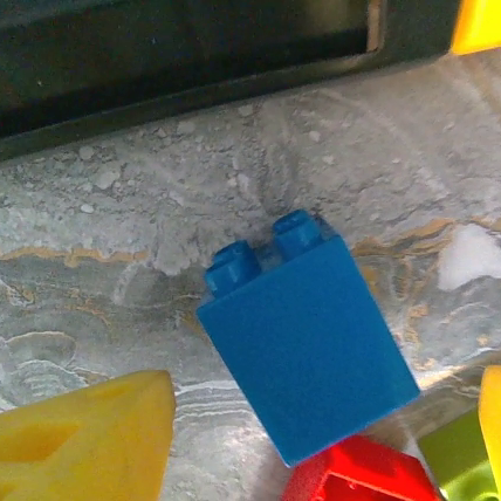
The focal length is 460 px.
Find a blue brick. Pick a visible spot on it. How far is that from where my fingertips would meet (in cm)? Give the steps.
Where the fingertips would meet: pixel (324, 393), depth ≈ 9.3 cm
Blue brick: pixel (307, 331), depth ≈ 9.0 cm
Ahead = object depth - fingertip depth = 9.0 - 9.3 = -0.3 cm
Right of the fingertips ≈ -0.3 cm
Down from the fingertips ≈ -1.3 cm
Distance = √(ahead² + right² + down²) = √((-0.3)² + (-0.3)² + (-1.3)²) = 1.4 cm
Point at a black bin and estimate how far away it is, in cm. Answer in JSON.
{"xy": [160, 38], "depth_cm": 7.3}
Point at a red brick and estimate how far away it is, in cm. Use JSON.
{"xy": [359, 480], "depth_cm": 10.4}
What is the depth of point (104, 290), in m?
0.116
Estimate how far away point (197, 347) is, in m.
0.120
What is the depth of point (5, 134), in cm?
7.9
